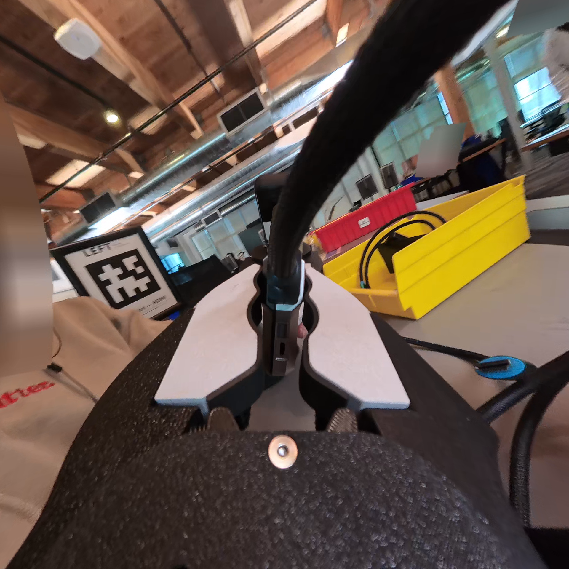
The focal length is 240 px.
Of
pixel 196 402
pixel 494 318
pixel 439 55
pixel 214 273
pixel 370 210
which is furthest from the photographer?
pixel 214 273

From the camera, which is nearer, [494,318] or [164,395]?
[164,395]

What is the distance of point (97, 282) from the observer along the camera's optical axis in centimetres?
68.9

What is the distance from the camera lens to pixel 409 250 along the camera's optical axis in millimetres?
315

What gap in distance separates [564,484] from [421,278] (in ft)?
0.769

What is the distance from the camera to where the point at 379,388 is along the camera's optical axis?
0.067 m

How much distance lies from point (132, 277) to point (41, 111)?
3.525 meters

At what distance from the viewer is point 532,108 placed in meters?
4.169

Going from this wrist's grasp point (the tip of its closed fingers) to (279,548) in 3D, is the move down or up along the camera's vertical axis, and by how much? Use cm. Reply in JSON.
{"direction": "down", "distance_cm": 5.0}

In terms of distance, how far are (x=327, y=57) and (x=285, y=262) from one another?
4318mm

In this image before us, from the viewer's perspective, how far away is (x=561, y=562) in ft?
0.348

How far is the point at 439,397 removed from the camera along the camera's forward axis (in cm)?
6.5

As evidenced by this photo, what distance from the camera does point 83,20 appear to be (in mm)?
1954

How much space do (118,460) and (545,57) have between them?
2.482 m

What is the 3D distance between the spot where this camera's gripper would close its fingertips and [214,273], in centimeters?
129.2

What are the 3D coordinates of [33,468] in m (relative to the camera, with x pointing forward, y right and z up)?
(0.228, -0.240, -0.176)

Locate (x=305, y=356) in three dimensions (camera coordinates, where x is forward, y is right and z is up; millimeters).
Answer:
(75, 7, -23)

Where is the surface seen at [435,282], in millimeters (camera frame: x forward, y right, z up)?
(337, 213, 2)

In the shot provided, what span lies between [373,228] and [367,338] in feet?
3.203

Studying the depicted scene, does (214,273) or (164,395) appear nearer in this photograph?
(164,395)

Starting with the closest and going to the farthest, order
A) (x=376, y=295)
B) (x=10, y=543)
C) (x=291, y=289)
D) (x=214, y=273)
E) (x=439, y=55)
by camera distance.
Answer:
(x=439, y=55)
(x=291, y=289)
(x=10, y=543)
(x=376, y=295)
(x=214, y=273)

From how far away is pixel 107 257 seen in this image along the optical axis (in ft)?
2.350

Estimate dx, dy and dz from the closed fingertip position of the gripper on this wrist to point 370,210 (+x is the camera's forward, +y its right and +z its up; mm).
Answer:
(806, 344, 285)

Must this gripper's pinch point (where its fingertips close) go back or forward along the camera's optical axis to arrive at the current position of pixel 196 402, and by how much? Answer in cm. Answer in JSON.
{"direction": "back", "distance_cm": 8.2}

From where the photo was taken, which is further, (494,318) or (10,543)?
(494,318)

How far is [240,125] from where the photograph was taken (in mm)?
3260
